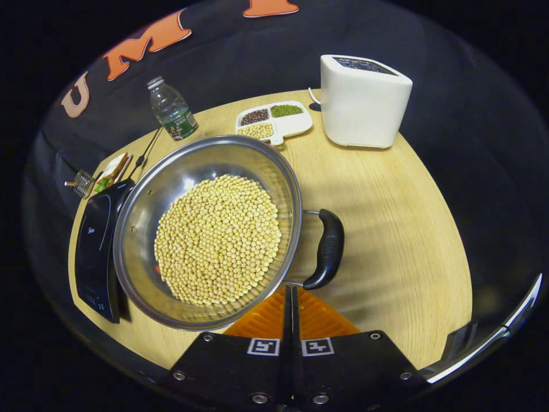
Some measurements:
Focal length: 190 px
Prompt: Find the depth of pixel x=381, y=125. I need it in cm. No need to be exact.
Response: 22 centimetres

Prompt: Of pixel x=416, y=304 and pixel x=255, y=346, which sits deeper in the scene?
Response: pixel x=416, y=304

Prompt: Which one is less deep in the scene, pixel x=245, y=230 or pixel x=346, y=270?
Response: pixel x=346, y=270

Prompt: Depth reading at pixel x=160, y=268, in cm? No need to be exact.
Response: 21 centimetres

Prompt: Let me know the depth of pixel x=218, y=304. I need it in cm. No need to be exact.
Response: 17 centimetres

